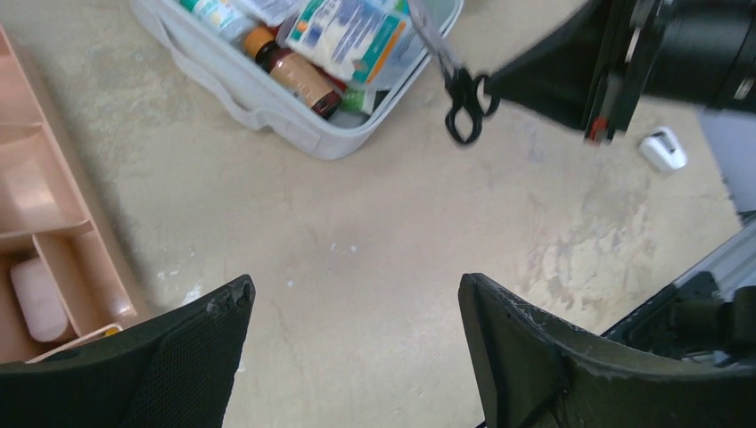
For the fingertips to be even with the peach divided organiser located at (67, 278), the arm must advance 0.069 meters.
Lining my fingers up with the peach divided organiser takes a sideways move of 0.218 meters left.
The side-to-side move that centers the gripper on the brown bottle is 0.083 meters left.
Counting only the direction the gripper points, the brown bottle is ahead of the jaw tips by 0.252 meters.
